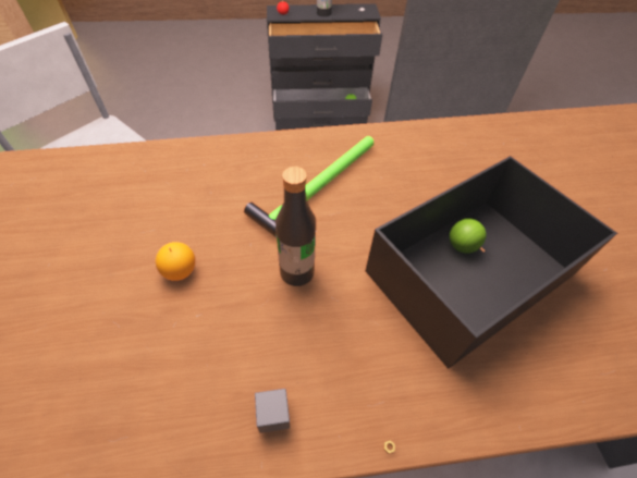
From the lens, the spot at pixel column 565, row 180 is about 0.834 m away.
Looking through the camera, the block near column 271, row 411 is about 0.510 m away.
From where the picture was taken, the hammer near column 313, row 186 is about 0.769 m away.
The scene depth at the bottle near column 295, row 231 is 0.548 m.
The spot at pixel column 517, row 269 sits 0.696 m from the camera.
Between the spot at pixel column 620, row 254 and the spot at pixel column 304, row 87, the one lying at greater depth is the spot at pixel column 304, row 87.
